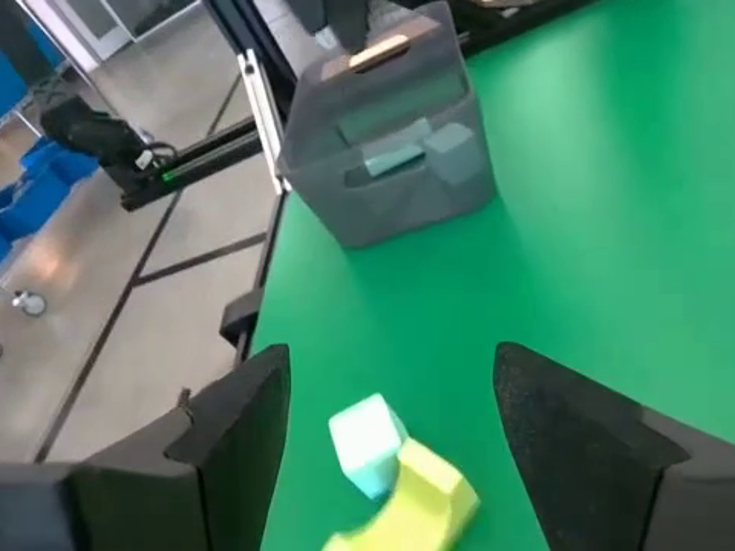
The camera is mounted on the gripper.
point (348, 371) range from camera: 30.1 cm.
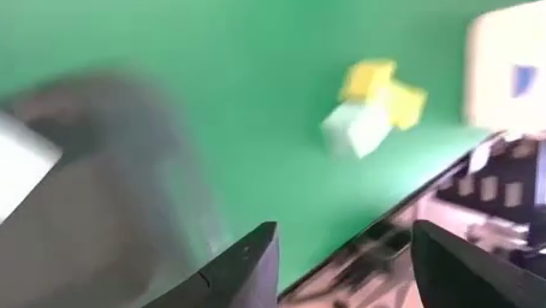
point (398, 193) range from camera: 38.5 cm.
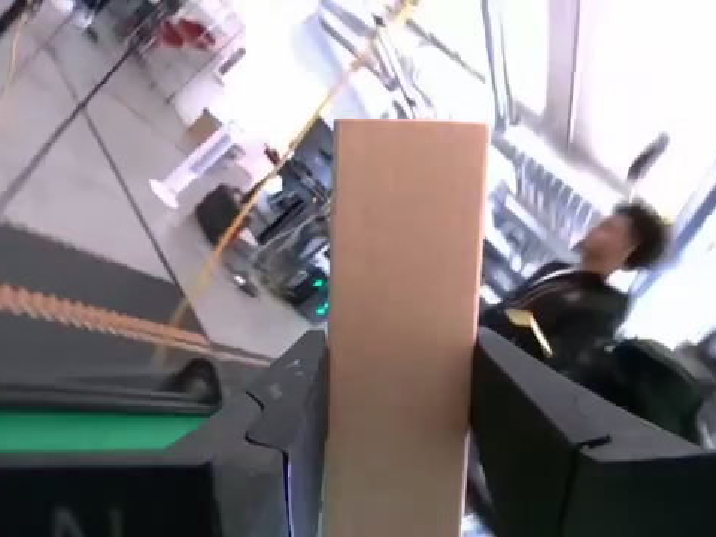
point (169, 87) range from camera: 542.5 cm.
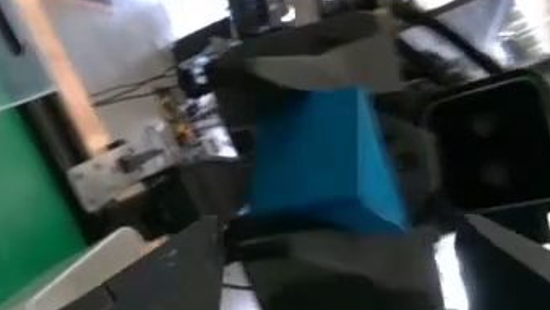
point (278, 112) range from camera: 14.1 cm.
